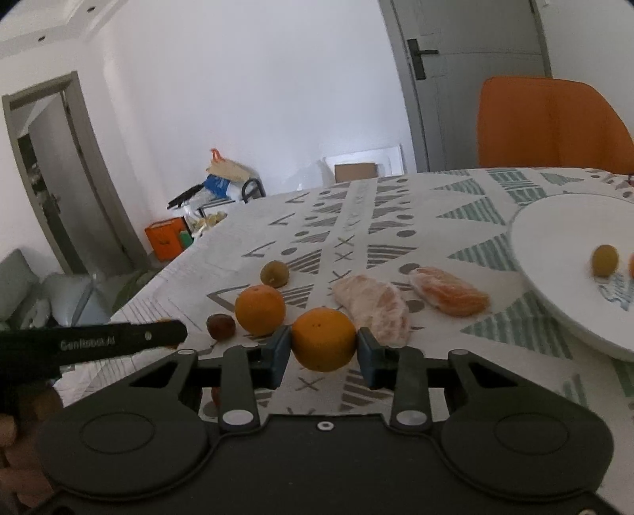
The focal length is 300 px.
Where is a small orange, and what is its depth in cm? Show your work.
Location: (260, 308)
Edge pixels: (242, 327), (278, 291)
Span in the image = √((278 − 242)² + (327 − 291)²) = 51 px
Physical span ≈ 4.0 cm
Distance = focal length × physical span ÷ span in the image = 300 × 4.0 ÷ 51 = 23.5 cm
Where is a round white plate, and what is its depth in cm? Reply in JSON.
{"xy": [555, 235], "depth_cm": 20.1}
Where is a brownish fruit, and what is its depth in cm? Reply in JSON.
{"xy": [221, 326], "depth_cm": 23.2}
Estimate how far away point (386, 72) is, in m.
1.332
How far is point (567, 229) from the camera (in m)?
0.202
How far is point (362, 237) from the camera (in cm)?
30.6
